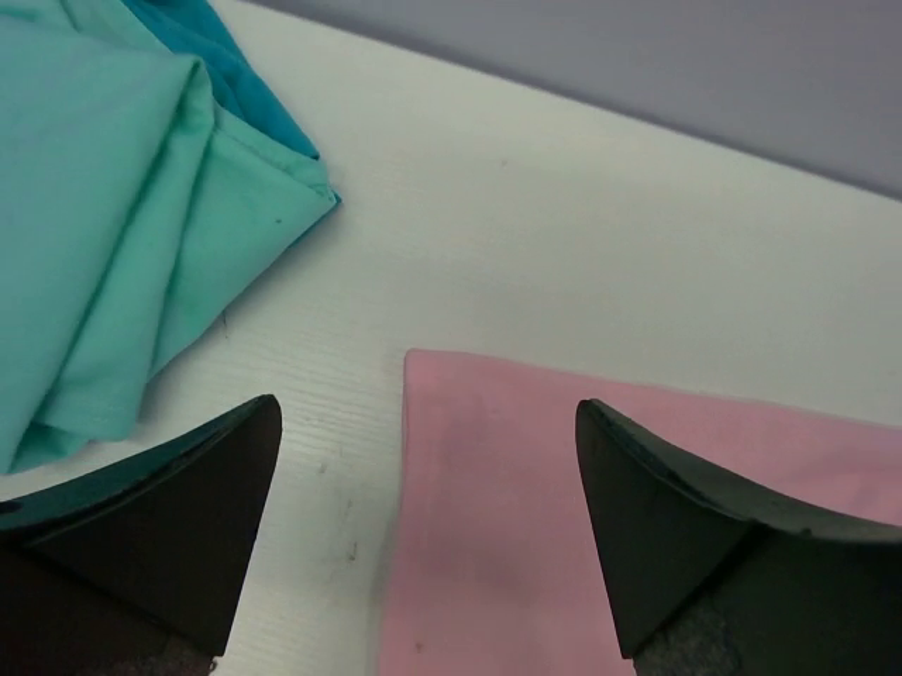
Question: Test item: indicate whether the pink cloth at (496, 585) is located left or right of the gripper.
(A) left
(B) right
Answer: (B) right

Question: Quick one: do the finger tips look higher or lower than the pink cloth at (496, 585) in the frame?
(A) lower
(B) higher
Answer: (B) higher

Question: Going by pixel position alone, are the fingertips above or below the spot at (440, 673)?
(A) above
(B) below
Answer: (A) above

